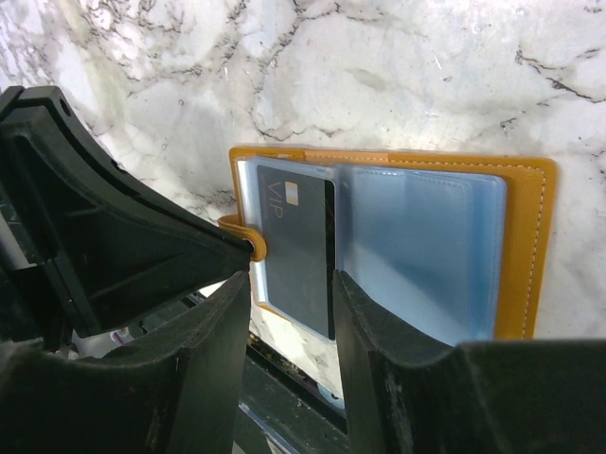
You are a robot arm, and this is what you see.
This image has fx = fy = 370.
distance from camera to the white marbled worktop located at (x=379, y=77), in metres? About 0.144 m.
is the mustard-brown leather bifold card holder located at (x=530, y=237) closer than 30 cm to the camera Yes.
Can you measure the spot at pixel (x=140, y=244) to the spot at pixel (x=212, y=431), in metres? About 0.107 m.
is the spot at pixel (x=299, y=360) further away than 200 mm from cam Yes.
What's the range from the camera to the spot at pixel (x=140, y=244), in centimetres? About 16.9 cm.
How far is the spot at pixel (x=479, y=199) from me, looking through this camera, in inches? About 5.0 in.
